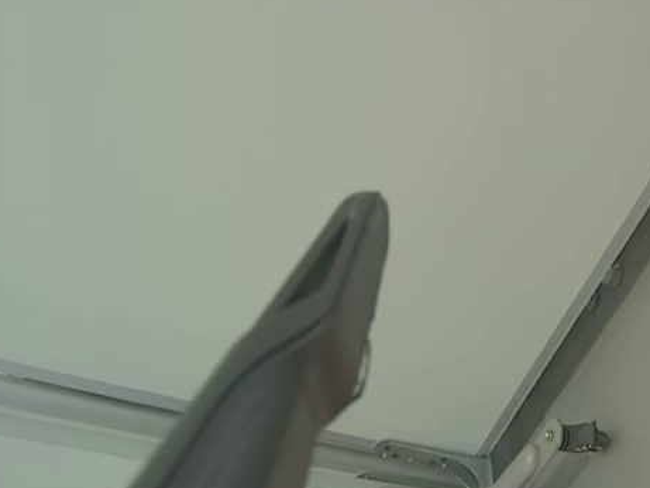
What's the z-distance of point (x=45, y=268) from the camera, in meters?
approx. 0.941 m
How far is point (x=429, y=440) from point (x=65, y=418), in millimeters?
approx. 491 mm
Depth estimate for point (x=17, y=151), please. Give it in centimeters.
approx. 84.9 cm
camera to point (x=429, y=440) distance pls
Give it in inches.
approx. 42.6 in
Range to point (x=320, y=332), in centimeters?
approx. 8.7 cm
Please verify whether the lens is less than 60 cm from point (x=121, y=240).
nope
